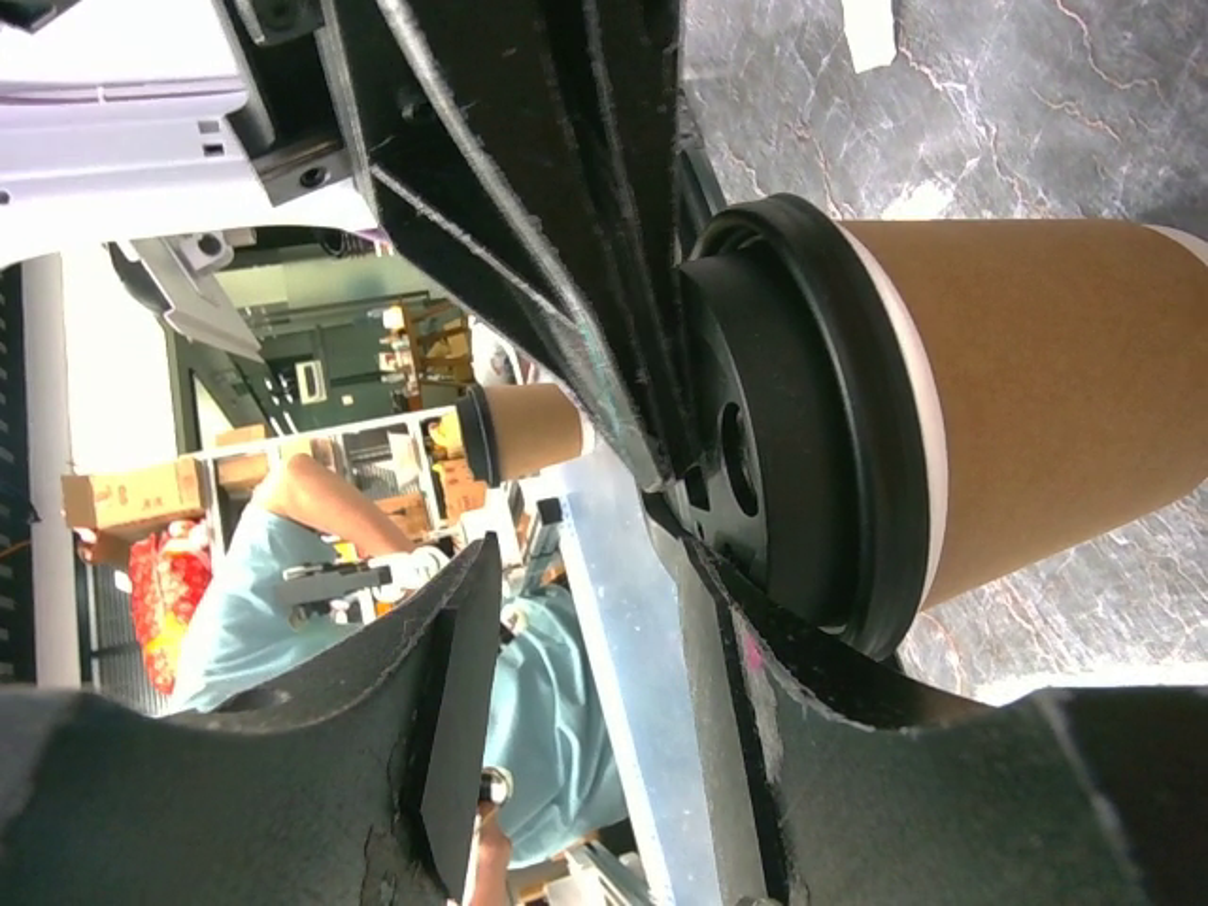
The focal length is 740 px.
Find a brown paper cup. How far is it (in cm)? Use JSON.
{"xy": [1063, 329], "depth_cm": 11.2}
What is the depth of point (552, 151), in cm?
10.5
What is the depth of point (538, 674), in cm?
112.8
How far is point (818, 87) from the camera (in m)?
0.25
